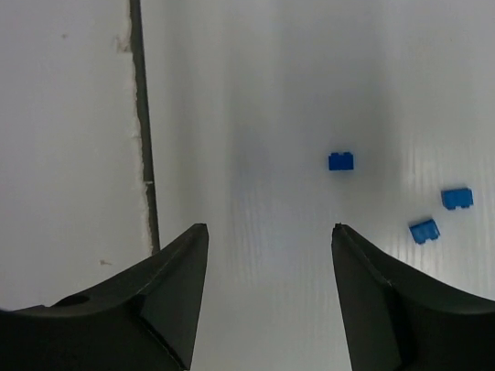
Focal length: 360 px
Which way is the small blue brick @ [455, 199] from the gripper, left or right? right
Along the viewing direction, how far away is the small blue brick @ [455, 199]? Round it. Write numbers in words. twenty-two centimetres
